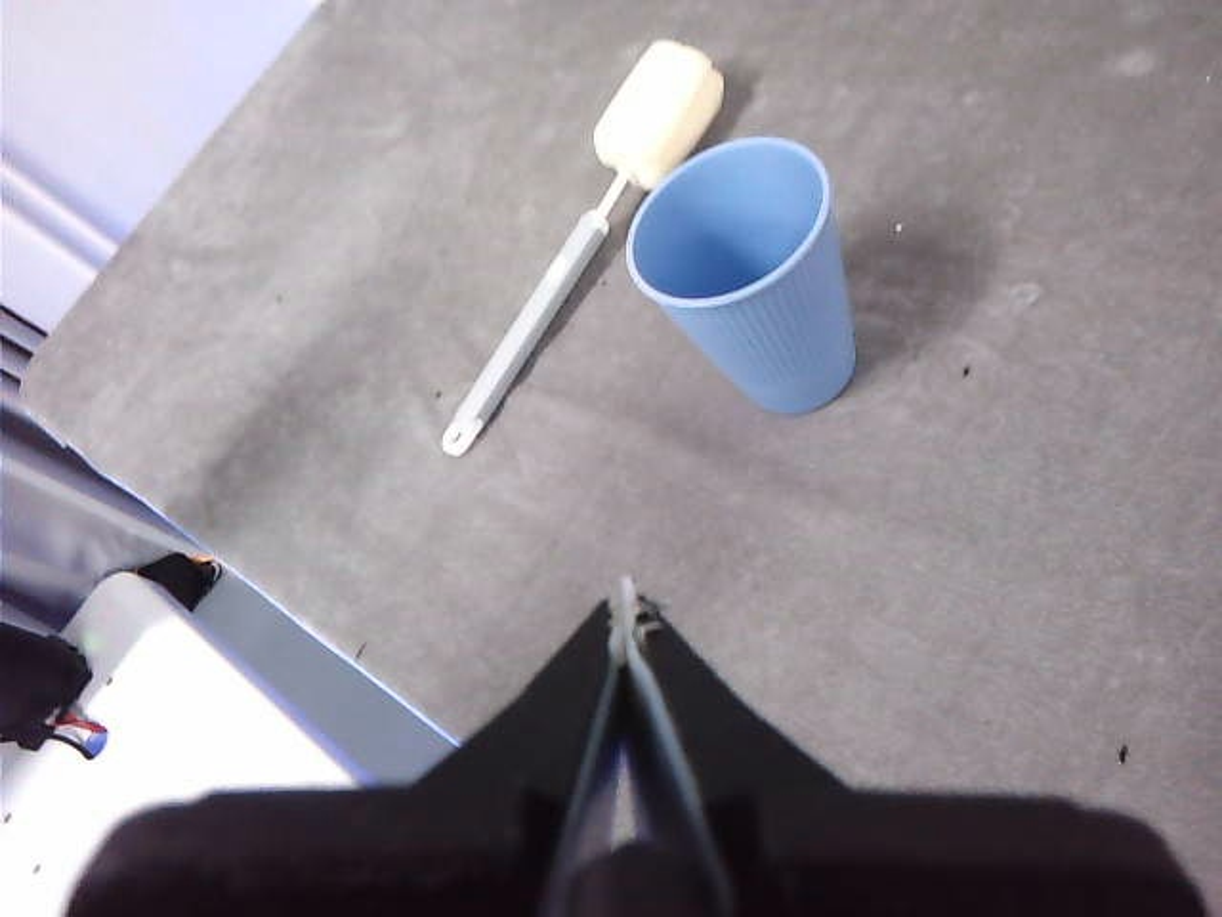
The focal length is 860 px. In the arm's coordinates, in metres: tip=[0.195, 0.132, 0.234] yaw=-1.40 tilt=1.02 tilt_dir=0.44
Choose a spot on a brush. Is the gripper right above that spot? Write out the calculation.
Brush: at (575, 251)
Where the gripper would land: (868, 863)
Error right in the image ≈ -0.116 m
Error up in the image ≈ 0.329 m
Image right, in the arm's axes = (cos(yaw), sin(yaw)) = (cos(-1.40), sin(-1.40)) = (0.170, -0.985)
Image up, in the arm's axes = (-sin(yaw), cos(yaw)) = (0.985, 0.170)
Move = error right × image right + error up × image up = -0.116 × (0.170, -0.985) + 0.329 × (0.985, 0.170) = (0.304, 0.170) m
Goal = tip + move = (0.195, 0.132) + (0.304, 0.170) = (0.499, 0.302) m
Length of the move = √(0.304² + 0.170²) = 0.348 m
Lined up (within 0.02 m)? 0.348 ≥ 0.02, so no
